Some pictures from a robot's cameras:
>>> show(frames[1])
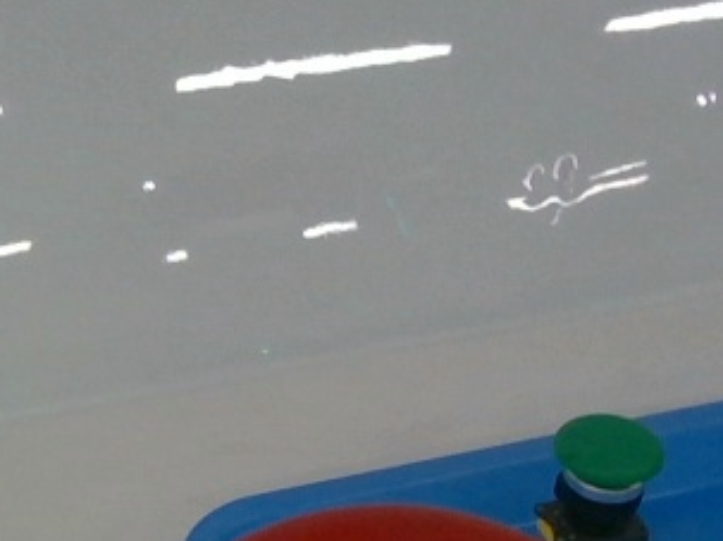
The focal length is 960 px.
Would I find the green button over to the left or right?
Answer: right
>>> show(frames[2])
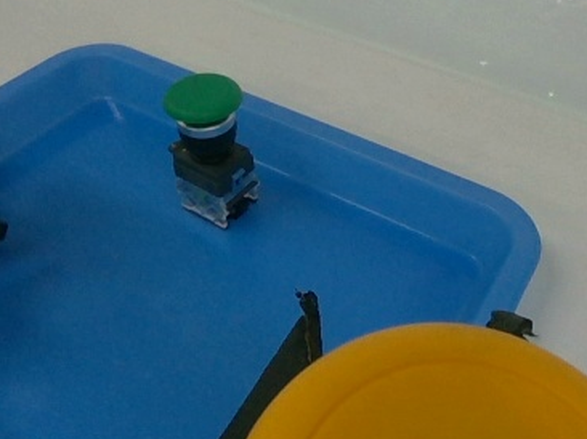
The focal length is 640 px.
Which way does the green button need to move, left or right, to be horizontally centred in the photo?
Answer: right
